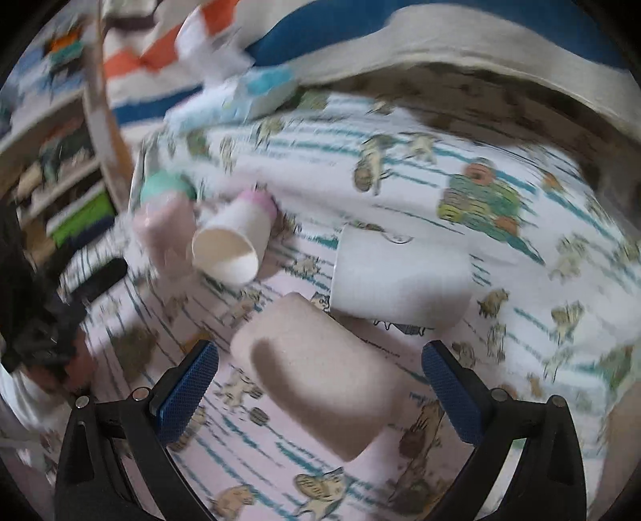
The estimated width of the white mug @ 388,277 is 2.8 inches.
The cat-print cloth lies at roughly 6.1 inches from the camera.
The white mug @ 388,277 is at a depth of 7.0 inches.
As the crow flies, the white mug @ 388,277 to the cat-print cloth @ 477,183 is 4.2 inches.
